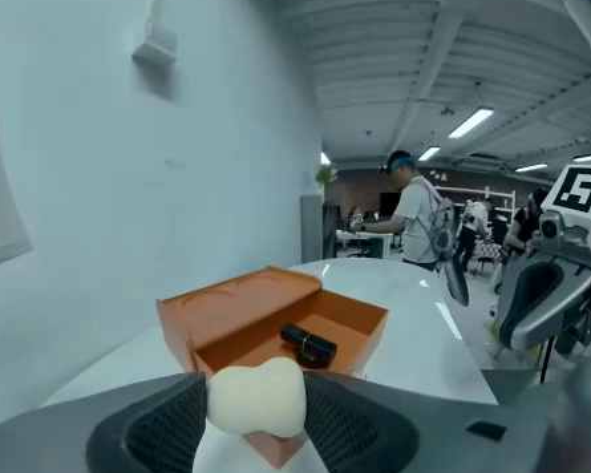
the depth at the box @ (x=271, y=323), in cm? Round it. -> 26 centimetres
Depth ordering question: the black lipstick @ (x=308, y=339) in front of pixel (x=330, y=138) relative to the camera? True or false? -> true
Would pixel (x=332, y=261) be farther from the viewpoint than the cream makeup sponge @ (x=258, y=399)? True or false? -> true
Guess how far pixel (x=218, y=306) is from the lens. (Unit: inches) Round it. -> 10 inches
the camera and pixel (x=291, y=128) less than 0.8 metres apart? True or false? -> false
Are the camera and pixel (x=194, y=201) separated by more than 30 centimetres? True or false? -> true
